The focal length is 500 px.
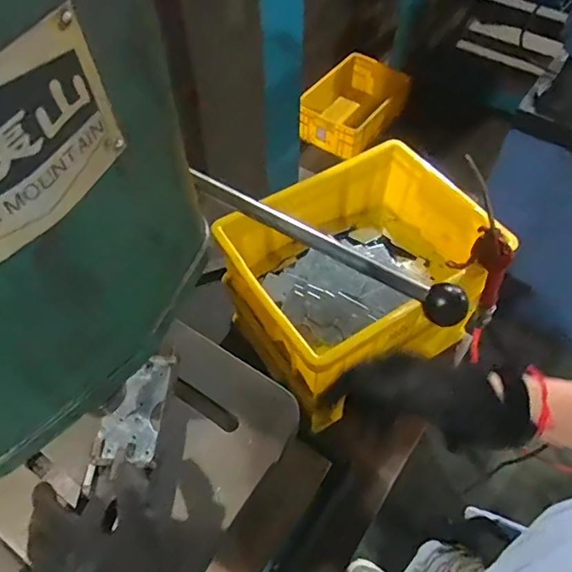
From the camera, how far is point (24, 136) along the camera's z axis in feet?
0.459

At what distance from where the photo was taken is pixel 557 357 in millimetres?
1693

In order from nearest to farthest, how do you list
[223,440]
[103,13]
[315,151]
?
1. [223,440]
2. [103,13]
3. [315,151]

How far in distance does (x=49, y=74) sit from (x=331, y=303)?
0.575 metres

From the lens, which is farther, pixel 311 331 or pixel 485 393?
pixel 311 331

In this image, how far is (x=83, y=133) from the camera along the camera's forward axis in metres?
0.160

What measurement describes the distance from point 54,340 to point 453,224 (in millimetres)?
671

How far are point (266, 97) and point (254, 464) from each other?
0.894 meters

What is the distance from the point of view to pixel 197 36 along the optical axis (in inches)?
44.61

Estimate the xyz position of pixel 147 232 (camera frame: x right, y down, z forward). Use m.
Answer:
(-0.058, -0.022, 0.211)

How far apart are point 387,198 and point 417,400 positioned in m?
0.493

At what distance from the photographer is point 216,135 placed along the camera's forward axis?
128.4 centimetres

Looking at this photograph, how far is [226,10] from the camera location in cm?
103.9

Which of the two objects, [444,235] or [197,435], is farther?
[444,235]

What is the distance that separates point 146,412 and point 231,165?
3.176ft

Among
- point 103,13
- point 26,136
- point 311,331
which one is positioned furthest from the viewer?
point 103,13

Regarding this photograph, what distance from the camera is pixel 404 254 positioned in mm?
777

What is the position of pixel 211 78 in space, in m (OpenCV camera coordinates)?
(-0.177, -0.489, 1.188)

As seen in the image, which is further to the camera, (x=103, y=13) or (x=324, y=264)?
(x=103, y=13)

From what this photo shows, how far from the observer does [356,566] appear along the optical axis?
4.077ft

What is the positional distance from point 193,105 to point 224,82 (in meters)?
0.133

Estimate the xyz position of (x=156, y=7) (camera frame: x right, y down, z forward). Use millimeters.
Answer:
(-295, -637, 1150)

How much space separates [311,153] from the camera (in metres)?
2.465
